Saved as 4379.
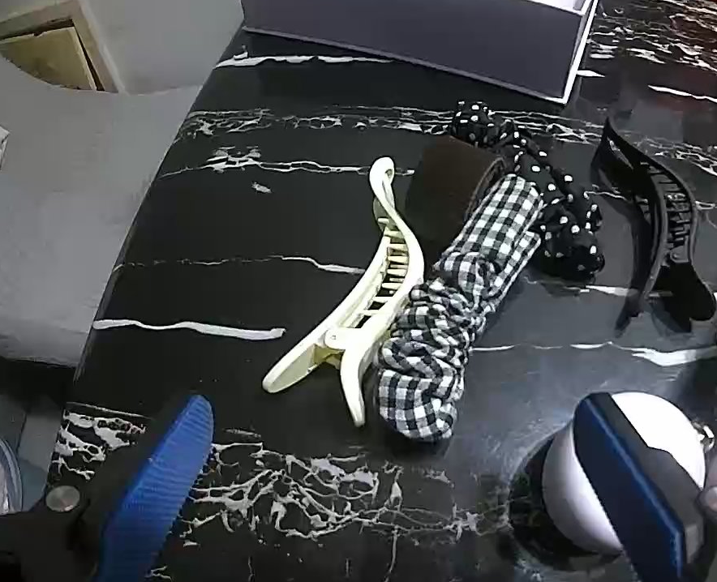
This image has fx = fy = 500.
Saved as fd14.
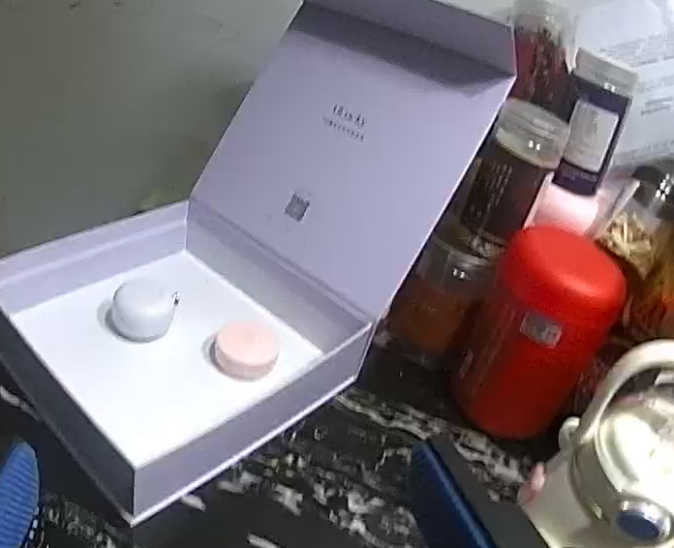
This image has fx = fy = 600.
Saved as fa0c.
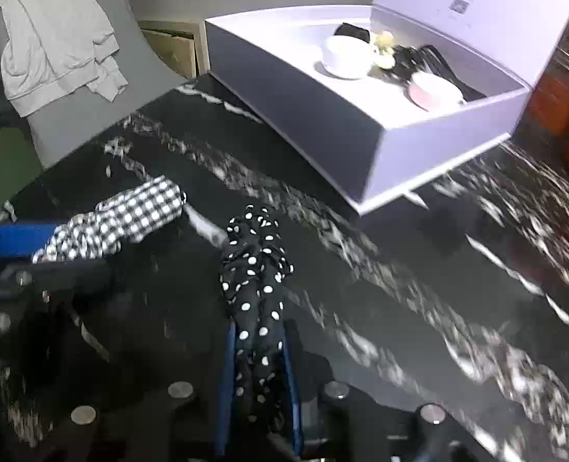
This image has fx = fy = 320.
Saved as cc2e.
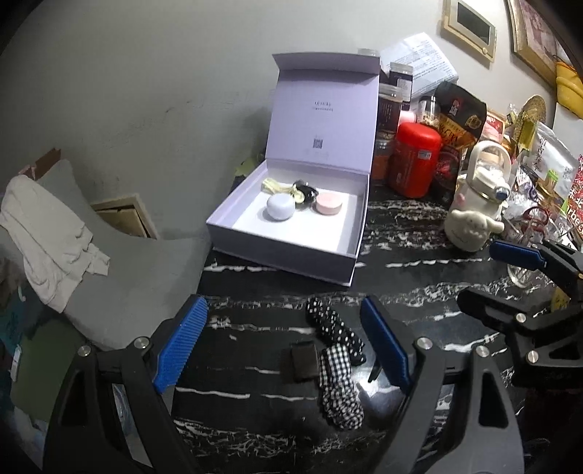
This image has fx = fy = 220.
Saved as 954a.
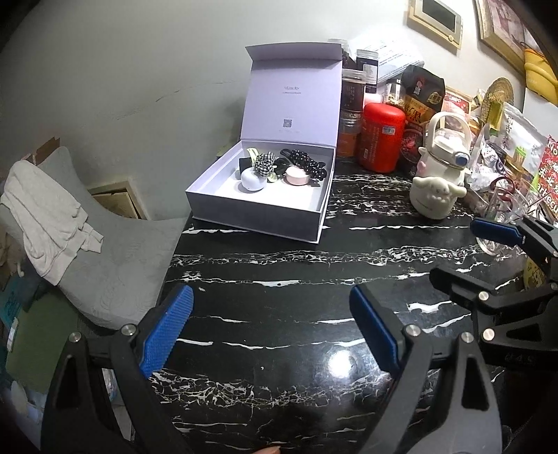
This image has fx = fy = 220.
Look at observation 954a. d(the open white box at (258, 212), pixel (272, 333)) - 0.170 meters
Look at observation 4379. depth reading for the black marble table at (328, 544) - 0.152 meters
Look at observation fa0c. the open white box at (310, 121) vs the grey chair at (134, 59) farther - the grey chair
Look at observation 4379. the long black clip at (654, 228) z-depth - 0.190 meters
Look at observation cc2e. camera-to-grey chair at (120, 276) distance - 0.639 meters
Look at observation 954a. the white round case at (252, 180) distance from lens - 0.399 meters
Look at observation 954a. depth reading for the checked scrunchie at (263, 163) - 0.388 meters
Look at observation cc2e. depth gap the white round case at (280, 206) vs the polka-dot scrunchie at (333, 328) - 0.153 meters
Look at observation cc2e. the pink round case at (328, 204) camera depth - 0.401 meters
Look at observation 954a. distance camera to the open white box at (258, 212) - 0.314 meters
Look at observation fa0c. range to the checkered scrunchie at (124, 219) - 0.141 meters
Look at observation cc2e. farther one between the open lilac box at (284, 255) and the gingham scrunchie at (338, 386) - the open lilac box
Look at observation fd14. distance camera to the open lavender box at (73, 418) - 0.339 meters
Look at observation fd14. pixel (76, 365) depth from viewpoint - 0.422 meters
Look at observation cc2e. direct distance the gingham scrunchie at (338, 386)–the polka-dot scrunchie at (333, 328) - 0.070 meters
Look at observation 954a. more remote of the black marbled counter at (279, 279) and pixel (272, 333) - the black marbled counter at (279, 279)
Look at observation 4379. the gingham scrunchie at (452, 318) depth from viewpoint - 0.152 meters
